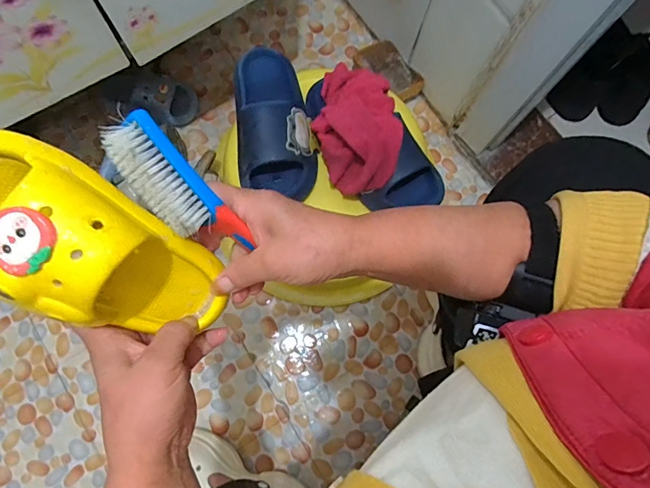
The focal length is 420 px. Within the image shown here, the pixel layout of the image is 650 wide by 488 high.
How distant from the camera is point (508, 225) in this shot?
0.290 meters

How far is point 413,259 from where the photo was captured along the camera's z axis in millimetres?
294

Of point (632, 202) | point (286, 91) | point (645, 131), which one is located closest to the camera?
point (632, 202)

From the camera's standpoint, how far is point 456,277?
0.298 metres

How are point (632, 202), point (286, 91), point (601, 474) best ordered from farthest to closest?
point (286, 91), point (632, 202), point (601, 474)

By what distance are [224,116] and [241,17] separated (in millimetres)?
239

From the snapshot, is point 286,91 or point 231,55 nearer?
point 286,91

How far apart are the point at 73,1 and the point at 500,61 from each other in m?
0.592

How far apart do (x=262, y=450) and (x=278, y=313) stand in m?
0.234

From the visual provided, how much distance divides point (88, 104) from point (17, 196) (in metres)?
0.763

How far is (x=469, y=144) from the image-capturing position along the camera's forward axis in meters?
0.830

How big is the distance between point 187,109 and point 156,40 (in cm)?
29.1

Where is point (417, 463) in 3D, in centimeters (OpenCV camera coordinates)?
(4.7, 11.1, 21.0)

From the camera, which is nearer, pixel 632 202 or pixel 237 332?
pixel 632 202

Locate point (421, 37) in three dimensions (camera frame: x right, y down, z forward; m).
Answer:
(0.182, -0.390, 0.790)

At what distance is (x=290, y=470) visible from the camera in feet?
2.322

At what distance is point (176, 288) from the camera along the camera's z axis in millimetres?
313

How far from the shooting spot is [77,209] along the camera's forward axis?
0.228 metres

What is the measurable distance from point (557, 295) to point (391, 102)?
426mm

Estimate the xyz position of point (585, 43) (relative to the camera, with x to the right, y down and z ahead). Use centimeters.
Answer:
(34.0, -26.1, 54.6)

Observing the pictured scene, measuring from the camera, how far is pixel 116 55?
0.557 meters

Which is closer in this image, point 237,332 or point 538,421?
point 538,421

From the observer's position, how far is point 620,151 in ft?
1.244
